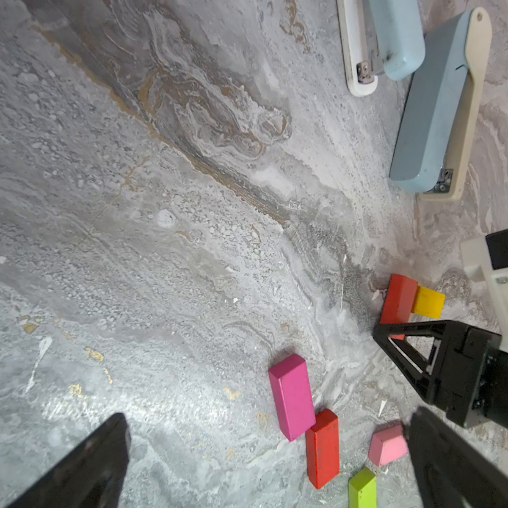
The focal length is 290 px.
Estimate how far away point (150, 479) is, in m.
0.185
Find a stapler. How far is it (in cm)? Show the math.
Pixel: (439, 120)
Edge pixels: (408, 94), (478, 109)
Size in pixels = √((478 - 408)² + (109 - 94)²) = 72 px
True size ≈ 6.5 cm
Distance from the camera = focal length · true size / size in pixels = 290 · 6.5 / 72 = 26.2 cm
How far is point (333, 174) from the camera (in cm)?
23.1
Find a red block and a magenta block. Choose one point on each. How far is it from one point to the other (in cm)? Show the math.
Red block: pixel (323, 434), depth ≈ 25.0 cm
Magenta block: pixel (289, 373), depth ≈ 21.9 cm
Difference in the image plane ≈ 7.0 cm
Depth difference = 25.0 - 21.9 = 3.1 cm
Distance = √(difference in the image plane² + depth difference²) = √(7.0² + 3.1²) = 7.7 cm
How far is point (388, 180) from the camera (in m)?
0.269
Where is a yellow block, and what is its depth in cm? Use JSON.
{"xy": [430, 300], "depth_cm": 31.2}
